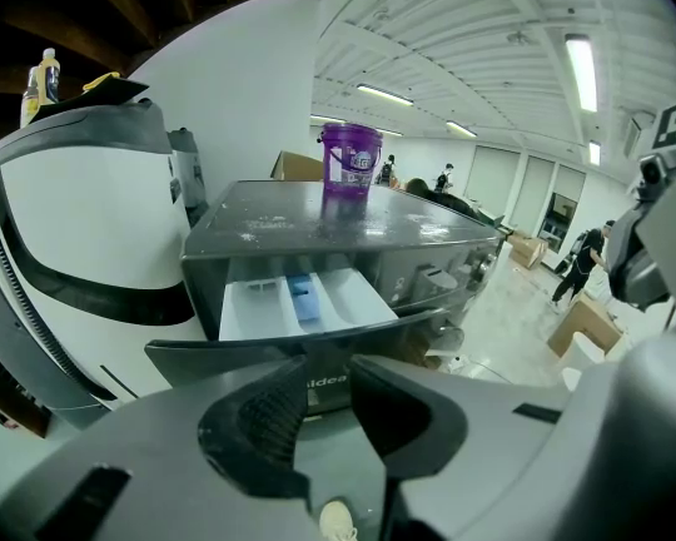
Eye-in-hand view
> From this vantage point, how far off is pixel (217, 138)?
~1017 millimeters
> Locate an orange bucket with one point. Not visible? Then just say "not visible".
not visible
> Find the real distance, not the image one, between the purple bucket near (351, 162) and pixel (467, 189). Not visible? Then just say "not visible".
~5843 millimeters
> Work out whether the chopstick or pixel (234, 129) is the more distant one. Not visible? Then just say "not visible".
not visible
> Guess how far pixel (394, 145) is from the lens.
~5295 millimeters
